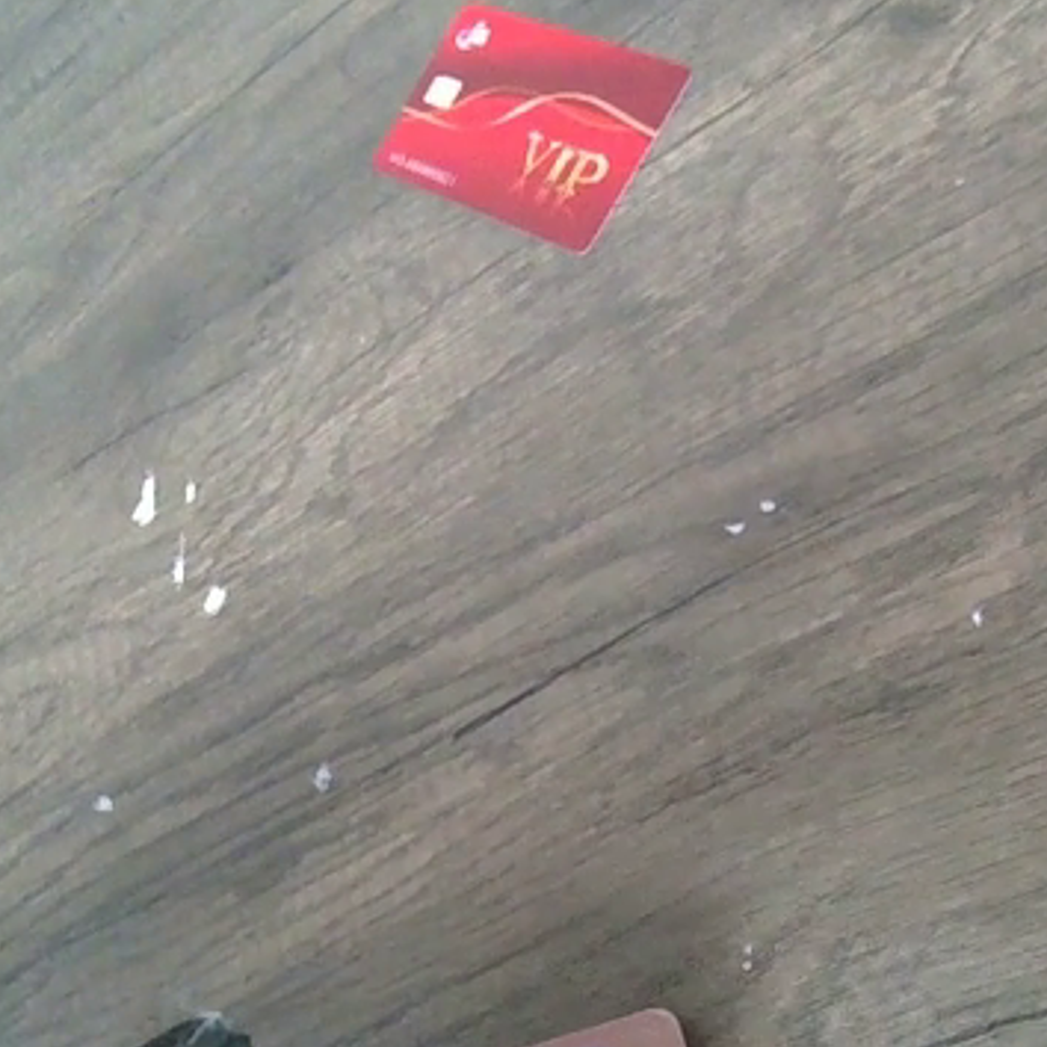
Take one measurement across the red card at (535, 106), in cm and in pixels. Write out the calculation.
Physical size ~ 5.4 cm
Edges: (492, 214), (566, 30)
Size in pixels = sqrt((566 - 492)**2 + (214 - 30)**2) = 198 px
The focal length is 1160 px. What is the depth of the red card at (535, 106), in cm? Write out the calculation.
Distance = focal length * physical size / size in pixels = 1160 * 5.4 / 198 = 31.6 cm
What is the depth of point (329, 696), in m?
0.29
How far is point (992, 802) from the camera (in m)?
0.22
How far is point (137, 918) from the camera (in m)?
0.30
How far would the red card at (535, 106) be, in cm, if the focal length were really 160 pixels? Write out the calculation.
Distance = focal length * physical size / size in pixels = 160 * 5.4 / 198 = 4.4 cm
